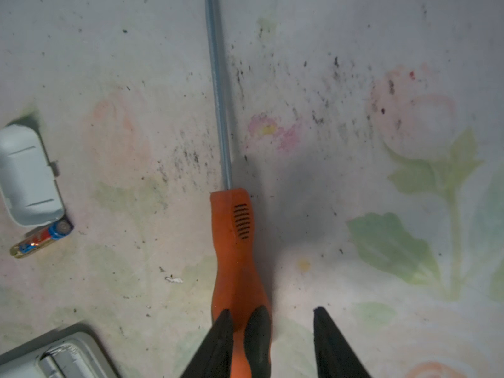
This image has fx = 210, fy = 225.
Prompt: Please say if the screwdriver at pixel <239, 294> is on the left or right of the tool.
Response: left

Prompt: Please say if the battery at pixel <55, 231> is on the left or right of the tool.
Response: left

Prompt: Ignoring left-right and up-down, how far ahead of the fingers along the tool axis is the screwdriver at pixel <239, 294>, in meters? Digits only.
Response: 0.008

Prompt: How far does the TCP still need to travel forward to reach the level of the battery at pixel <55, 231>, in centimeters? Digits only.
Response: 4.8

